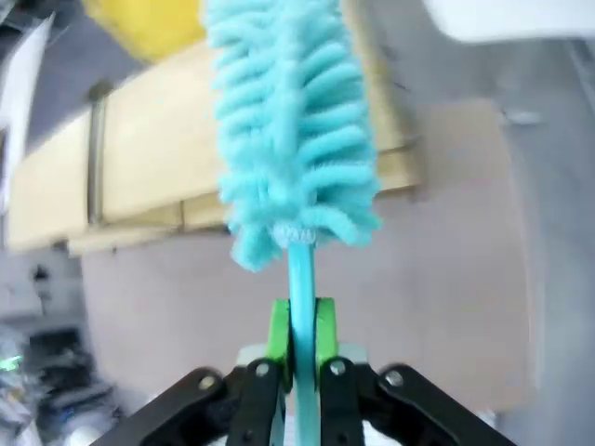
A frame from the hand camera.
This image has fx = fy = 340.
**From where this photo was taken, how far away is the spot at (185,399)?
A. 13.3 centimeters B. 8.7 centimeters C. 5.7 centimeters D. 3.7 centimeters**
B

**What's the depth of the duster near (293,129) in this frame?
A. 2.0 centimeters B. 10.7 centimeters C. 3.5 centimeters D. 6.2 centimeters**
B

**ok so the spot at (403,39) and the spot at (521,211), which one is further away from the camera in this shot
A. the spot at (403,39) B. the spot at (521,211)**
A

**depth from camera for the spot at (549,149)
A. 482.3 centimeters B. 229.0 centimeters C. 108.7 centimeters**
C

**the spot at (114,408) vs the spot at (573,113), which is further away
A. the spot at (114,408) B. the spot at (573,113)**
A

